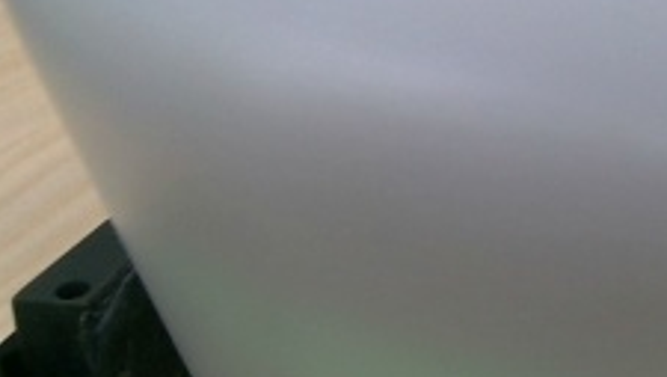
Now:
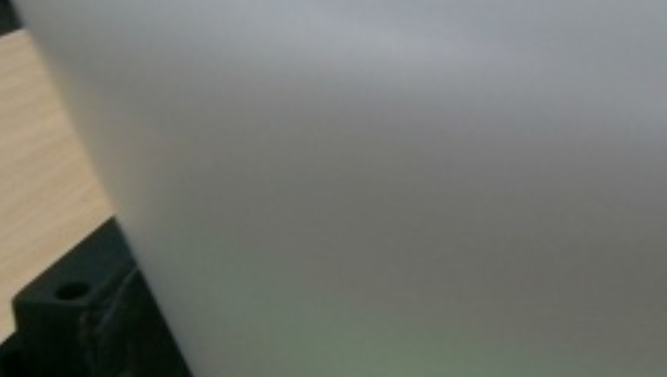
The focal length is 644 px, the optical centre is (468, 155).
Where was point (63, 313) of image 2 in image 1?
on the gripper
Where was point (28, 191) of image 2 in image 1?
out of view
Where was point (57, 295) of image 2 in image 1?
on the gripper
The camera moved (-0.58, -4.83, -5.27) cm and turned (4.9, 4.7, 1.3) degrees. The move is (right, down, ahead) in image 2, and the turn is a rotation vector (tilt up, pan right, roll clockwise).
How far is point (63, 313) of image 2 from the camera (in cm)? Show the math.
In image 1: it moves with the camera, so can't triangulate
Depth by eye ≈ 6.7 cm
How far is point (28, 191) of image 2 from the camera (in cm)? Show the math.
In image 1: out of view, so can't triangulate
Depth by eye ≈ 29.4 cm
